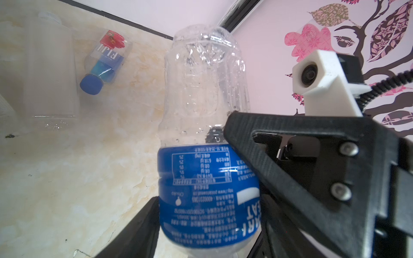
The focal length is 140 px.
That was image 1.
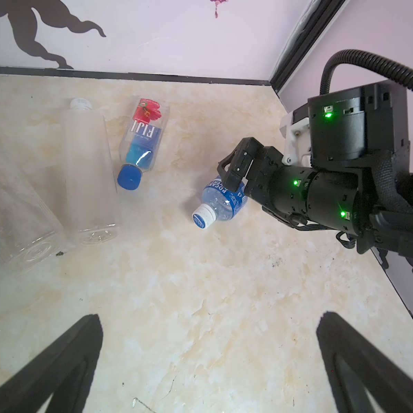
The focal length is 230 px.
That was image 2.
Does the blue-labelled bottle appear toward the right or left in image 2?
Left

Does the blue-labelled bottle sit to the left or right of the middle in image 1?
Left

